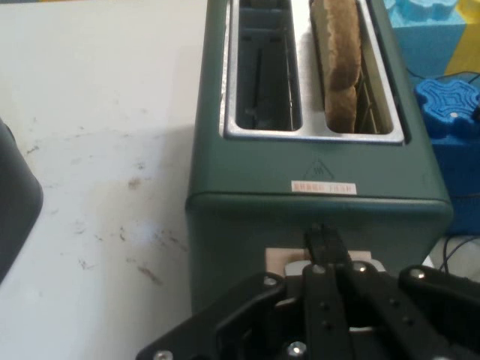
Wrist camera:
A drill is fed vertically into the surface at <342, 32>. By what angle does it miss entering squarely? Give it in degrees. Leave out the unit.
43

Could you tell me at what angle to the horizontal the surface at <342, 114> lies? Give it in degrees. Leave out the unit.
63

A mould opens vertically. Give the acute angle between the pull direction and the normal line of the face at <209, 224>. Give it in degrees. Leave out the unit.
89

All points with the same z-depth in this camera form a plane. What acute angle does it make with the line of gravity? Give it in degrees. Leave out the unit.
51

